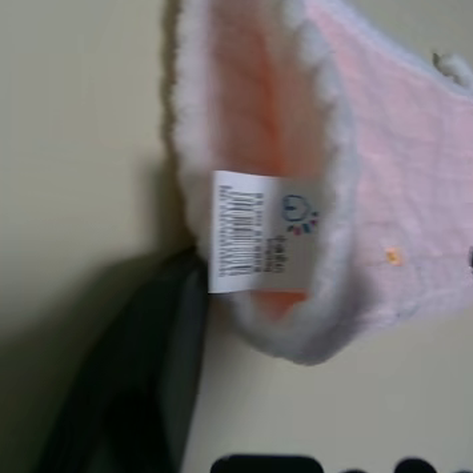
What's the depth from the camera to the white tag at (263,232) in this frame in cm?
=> About 12.3 cm.
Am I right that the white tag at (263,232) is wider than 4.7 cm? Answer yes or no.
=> No.
